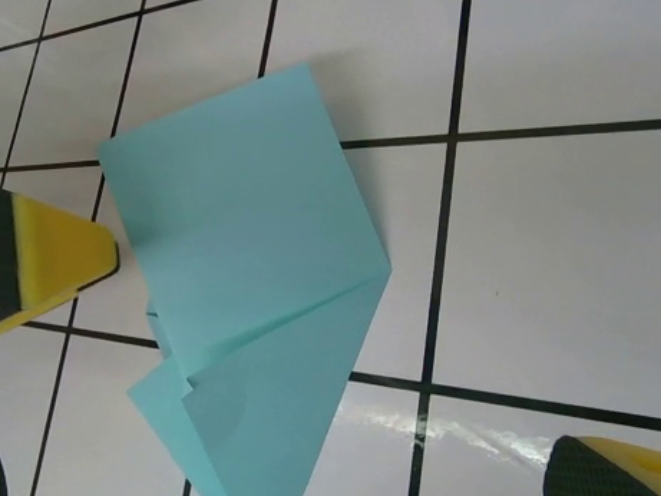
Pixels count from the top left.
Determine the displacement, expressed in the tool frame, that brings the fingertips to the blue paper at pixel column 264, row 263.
left 0.1 in, down 1.2 in, forward 5.5 in
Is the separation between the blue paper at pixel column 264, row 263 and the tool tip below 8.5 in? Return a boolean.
true
